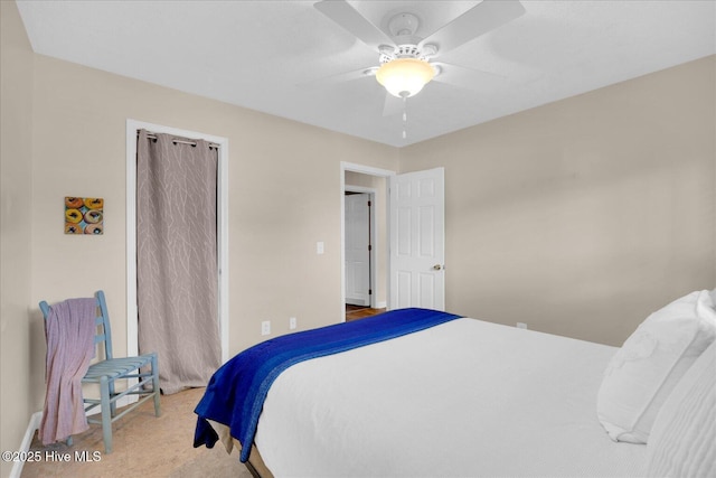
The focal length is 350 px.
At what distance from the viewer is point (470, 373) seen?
55.0 inches

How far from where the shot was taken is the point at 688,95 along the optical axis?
8.05 ft

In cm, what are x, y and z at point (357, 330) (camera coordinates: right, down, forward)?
(0, 53, 201)

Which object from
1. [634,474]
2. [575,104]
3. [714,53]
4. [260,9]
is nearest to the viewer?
[634,474]

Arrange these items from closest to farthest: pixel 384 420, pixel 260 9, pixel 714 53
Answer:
pixel 384 420 < pixel 260 9 < pixel 714 53

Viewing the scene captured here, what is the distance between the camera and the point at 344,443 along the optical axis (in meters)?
1.03

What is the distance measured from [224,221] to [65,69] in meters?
1.46

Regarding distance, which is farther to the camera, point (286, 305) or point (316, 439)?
point (286, 305)

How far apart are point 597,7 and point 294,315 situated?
3.27m

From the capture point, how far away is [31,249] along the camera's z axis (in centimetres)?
219

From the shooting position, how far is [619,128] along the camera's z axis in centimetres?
277

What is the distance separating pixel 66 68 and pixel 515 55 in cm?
304

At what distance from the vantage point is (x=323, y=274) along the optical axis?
3.81m

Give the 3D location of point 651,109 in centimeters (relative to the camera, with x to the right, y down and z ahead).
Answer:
(222, -98, 261)

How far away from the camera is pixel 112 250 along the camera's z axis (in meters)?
2.52

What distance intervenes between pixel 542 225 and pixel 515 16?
85.1 inches

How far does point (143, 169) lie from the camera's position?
2.67 metres

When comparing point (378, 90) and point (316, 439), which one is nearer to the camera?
point (316, 439)

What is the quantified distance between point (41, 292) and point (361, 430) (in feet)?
7.88

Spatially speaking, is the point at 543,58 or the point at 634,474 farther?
the point at 543,58

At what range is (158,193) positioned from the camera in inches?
108

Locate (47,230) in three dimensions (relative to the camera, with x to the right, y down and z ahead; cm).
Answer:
(-203, -6, 226)

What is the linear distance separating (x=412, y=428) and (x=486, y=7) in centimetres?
166
